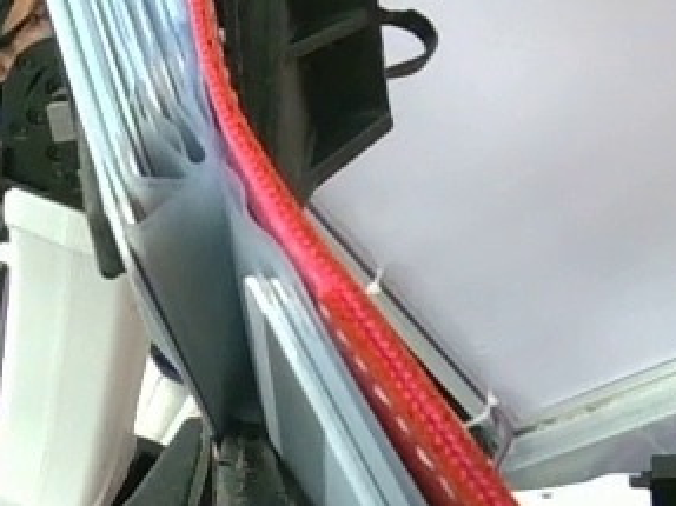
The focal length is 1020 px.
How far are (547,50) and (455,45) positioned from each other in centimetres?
5.6

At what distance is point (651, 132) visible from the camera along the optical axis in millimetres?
650

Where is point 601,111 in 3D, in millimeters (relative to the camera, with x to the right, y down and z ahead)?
(164, -87, 653)

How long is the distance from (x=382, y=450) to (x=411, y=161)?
609 mm

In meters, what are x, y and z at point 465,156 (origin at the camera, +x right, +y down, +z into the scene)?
(0.084, -0.064, 0.698)

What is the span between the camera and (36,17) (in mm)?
588

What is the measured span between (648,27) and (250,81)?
0.50 meters

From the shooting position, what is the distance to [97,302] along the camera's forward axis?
37.4 cm

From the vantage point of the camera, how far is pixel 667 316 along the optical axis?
72.2 centimetres

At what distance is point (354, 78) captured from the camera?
22.0 cm

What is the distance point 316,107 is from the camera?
214 millimetres

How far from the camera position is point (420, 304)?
30.67 inches

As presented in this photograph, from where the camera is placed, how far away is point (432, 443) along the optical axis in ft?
0.35

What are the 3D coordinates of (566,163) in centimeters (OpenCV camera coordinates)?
(14.8, -5.8, 68.0)

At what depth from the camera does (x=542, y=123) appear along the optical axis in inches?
26.32

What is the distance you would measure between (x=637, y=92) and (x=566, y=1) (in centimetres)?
7.2
